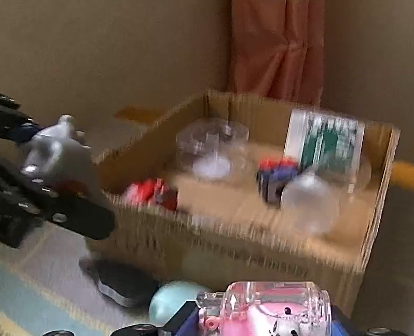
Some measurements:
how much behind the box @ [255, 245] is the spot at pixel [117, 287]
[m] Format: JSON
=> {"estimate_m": 0.05}
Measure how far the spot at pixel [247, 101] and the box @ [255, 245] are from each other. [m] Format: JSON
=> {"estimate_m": 0.26}
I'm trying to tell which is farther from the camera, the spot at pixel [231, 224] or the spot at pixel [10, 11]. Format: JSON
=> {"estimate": "spot at pixel [10, 11]"}
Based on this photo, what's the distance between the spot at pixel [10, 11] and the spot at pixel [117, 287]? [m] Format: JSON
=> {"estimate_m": 0.41}
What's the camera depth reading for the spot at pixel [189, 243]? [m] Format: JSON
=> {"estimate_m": 0.28}
